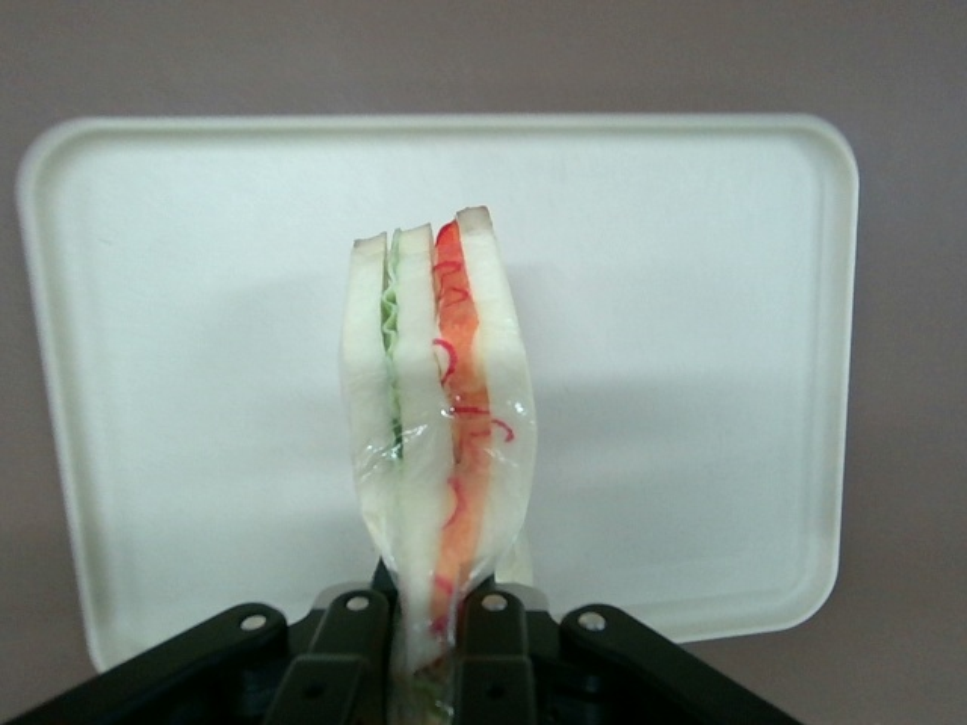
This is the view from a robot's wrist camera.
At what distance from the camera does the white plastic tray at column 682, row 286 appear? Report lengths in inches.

The camera sees the white plastic tray at column 682, row 286 at a depth of 11.6 inches.

